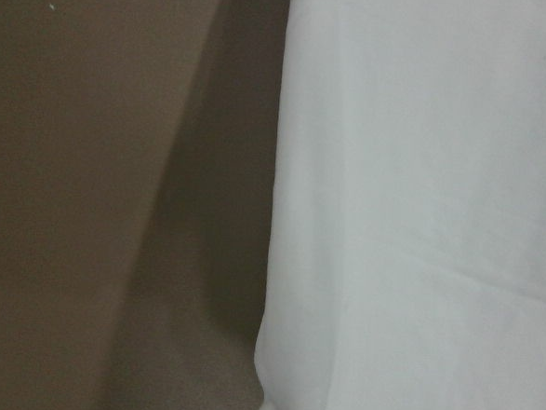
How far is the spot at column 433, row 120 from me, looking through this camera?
9.0 in
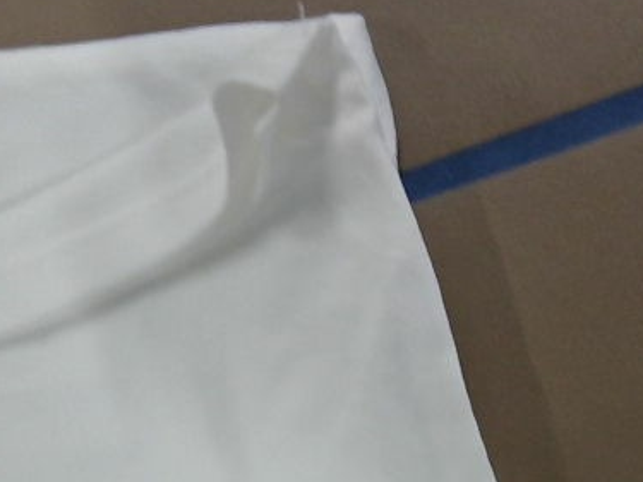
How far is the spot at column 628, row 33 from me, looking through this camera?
8.1 in
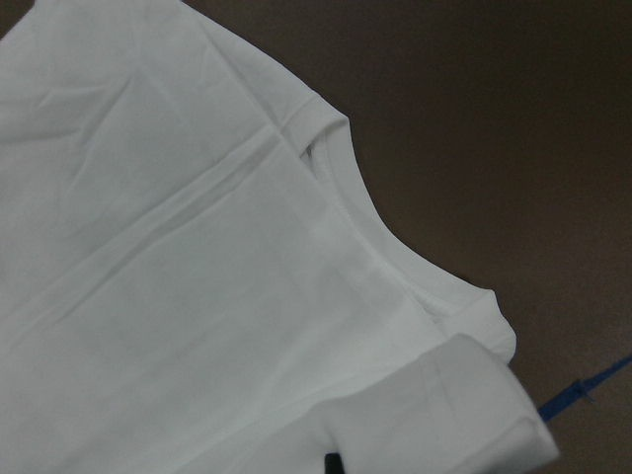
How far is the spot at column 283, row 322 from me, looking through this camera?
12.0 in
